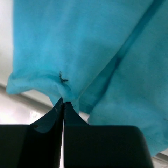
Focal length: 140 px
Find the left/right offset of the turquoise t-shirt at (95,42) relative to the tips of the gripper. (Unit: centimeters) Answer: Right 2.6 centimeters.
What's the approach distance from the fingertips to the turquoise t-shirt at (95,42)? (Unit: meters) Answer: 0.018 meters.
